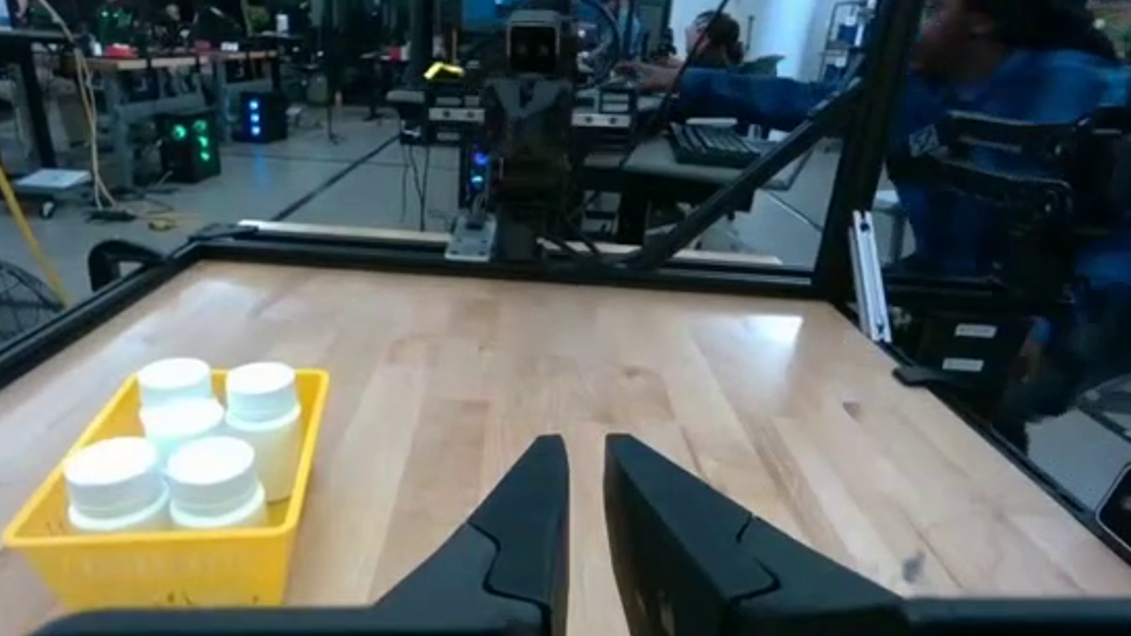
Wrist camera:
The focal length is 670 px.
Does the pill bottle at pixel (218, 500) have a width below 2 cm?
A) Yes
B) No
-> B
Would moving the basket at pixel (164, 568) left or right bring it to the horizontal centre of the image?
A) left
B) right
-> B
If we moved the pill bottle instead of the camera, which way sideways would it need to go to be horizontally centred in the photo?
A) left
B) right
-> B
